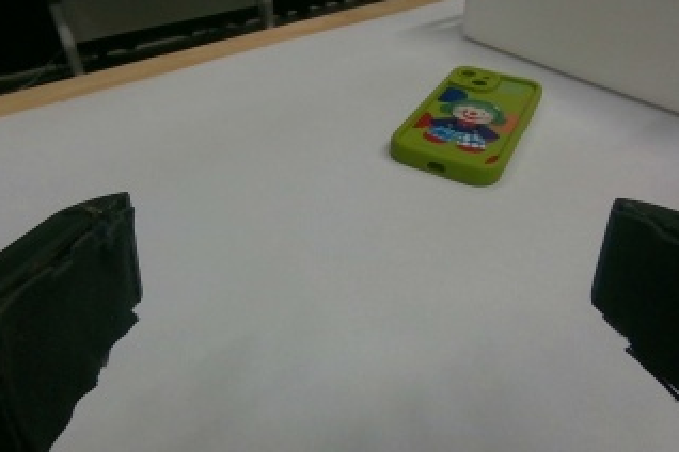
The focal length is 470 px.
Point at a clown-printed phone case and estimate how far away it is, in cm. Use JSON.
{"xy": [455, 139], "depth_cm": 31.4}
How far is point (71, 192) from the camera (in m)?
0.289
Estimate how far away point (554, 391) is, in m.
0.184
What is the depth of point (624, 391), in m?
0.184
